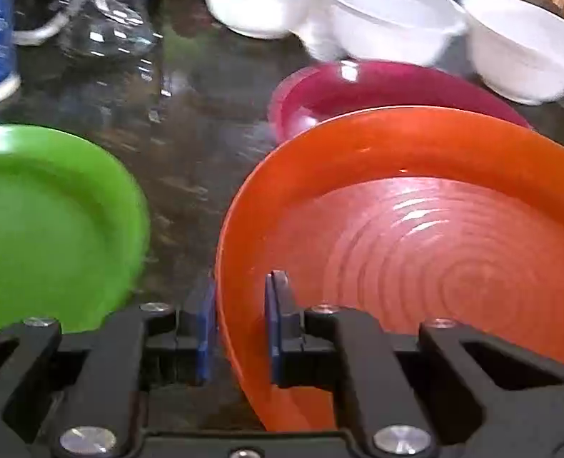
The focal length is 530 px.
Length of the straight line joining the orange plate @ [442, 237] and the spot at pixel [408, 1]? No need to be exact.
Looks like 330 mm.

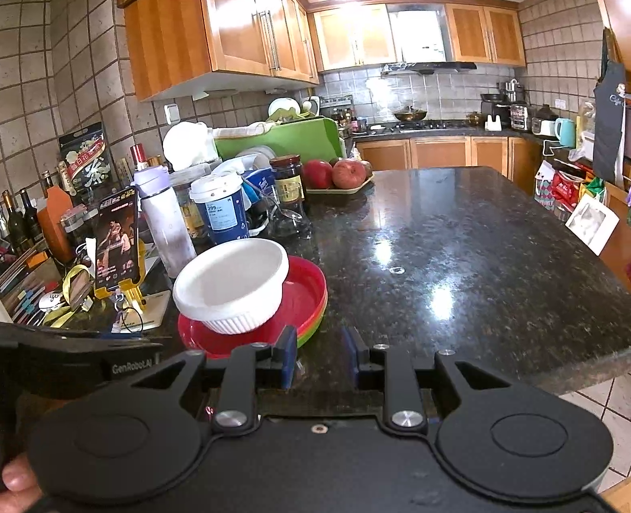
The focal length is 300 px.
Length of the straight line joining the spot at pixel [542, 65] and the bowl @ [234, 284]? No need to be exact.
Looks like 3133 mm.

